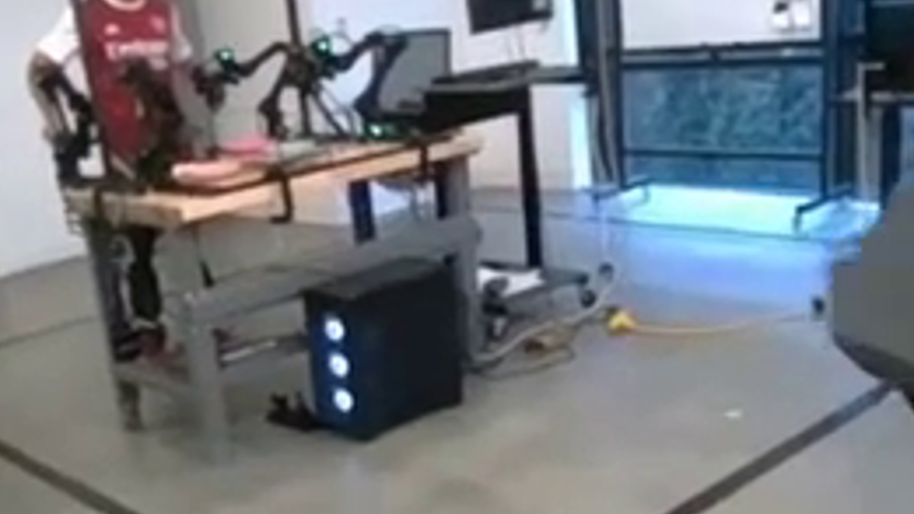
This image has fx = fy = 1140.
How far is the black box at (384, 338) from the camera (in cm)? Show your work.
True span ~ 52.2 cm
Edges: (373, 269), (398, 425)
Span in the image = sqrt((398 - 373)**2 + (425 - 269)**2) = 158 px
Depth = focal length * true span / span in the image = 1140 * 52.2 / 158 = 376.6 cm
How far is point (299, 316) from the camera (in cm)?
393.6
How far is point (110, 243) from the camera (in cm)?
367.4
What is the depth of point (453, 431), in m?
3.71
